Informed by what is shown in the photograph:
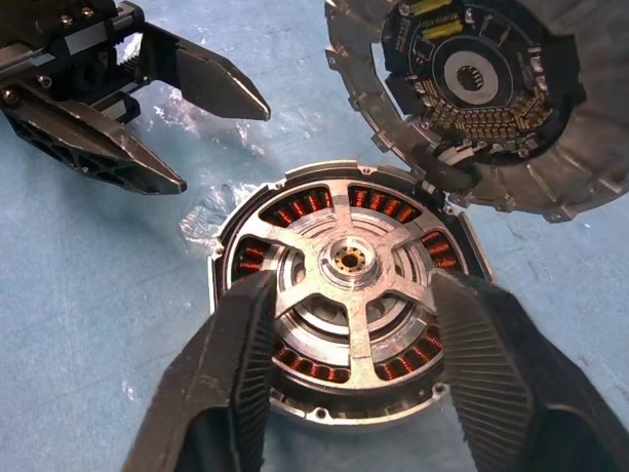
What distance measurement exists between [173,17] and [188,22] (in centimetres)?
1.2

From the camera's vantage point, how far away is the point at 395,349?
12.5 cm

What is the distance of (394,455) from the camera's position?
0.134 m

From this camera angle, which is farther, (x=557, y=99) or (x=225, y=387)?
(x=557, y=99)

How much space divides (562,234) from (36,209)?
24.3cm

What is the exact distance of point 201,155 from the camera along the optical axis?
212 millimetres

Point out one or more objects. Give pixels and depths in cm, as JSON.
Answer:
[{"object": "spoked rotor", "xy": [351, 260], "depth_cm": 14.0}]

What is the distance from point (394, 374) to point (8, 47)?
181mm

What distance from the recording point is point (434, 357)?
0.398 feet

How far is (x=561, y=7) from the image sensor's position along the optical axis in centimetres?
7.9

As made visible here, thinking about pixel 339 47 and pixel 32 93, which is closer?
pixel 339 47

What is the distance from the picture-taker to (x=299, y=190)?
0.156 m

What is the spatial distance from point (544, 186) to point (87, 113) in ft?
0.508

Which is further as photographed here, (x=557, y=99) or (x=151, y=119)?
(x=151, y=119)

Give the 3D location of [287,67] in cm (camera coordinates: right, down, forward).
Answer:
(-1.6, -10.5, 25.3)

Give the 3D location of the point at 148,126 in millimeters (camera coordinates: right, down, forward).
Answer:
(-93, -61, 225)

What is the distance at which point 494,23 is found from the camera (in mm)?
93

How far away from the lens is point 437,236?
14.4 cm
